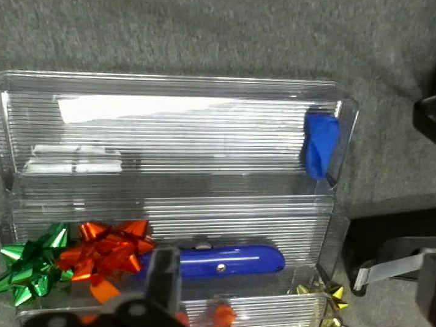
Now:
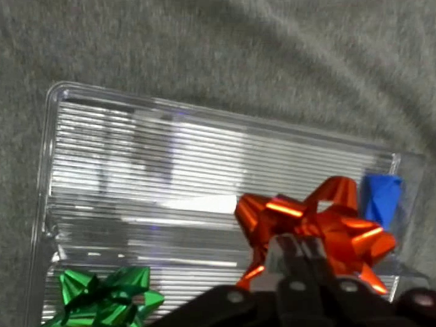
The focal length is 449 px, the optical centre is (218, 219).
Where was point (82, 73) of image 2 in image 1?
[16, 61]
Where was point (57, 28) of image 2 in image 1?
out of view
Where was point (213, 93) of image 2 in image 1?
[135, 61]
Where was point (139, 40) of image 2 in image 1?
[57, 26]
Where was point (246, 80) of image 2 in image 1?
[165, 44]
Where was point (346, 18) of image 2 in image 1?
out of view
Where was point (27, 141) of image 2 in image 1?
out of view
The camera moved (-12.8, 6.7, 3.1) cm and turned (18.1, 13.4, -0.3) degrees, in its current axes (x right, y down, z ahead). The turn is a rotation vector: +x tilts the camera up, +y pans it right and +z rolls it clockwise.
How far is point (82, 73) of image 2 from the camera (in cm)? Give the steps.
In image 1: (16, 61)
Lens distortion: small
Corrected for the turn = (16, 61) rotated by (-18.1, -13.4, 0.3) degrees = (-109, 197)
Shift in x = -109 - 82 = -191 px
Pixels from centre = -109 - 218 = -327 px
Depth = (focal length · move right - pixels from centre · move ahead) / shift = (449 · (-12.8) - (-327) · 3.1) / (-191) = (-5747.2 - (-1013.7)) / (-191) = -4733.5 / (-191) = 24.8 cm
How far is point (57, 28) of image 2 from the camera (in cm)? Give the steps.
In image 1: out of view, so can't triangulate
Depth ≈ 23.5 cm
